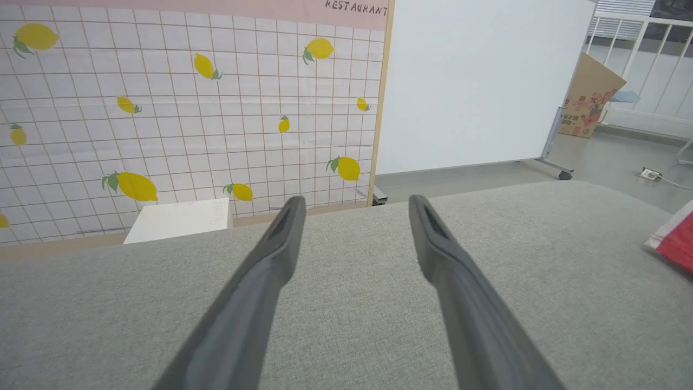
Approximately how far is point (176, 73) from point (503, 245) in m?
0.72

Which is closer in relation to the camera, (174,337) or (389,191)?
(174,337)

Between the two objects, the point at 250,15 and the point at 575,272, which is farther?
the point at 250,15

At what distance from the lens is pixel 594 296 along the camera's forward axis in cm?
23.5

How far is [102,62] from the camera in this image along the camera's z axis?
0.55 meters

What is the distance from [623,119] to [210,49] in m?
3.22

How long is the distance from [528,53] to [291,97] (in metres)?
1.06

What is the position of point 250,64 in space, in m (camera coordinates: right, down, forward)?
(-0.229, -0.297, 0.648)

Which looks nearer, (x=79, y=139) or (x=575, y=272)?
(x=575, y=272)

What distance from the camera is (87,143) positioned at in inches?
23.72

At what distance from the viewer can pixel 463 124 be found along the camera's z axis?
45.64 inches

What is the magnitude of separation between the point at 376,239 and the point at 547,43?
1.36m

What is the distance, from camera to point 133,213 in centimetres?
71.2

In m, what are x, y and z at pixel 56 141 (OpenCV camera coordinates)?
(-0.656, -0.101, 0.577)

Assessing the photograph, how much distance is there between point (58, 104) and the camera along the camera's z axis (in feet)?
1.80

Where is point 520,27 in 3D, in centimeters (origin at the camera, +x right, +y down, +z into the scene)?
(70.7, -63.5, 103.9)

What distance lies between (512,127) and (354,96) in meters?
0.93

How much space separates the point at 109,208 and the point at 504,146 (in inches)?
61.64

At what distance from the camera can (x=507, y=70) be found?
3.646 ft

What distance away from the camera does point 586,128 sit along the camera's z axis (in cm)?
210.0

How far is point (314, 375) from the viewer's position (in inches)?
6.62

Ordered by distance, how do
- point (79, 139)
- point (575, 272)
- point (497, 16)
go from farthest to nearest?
point (497, 16) > point (79, 139) > point (575, 272)

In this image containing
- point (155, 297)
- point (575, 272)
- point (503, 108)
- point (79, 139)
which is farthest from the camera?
point (503, 108)
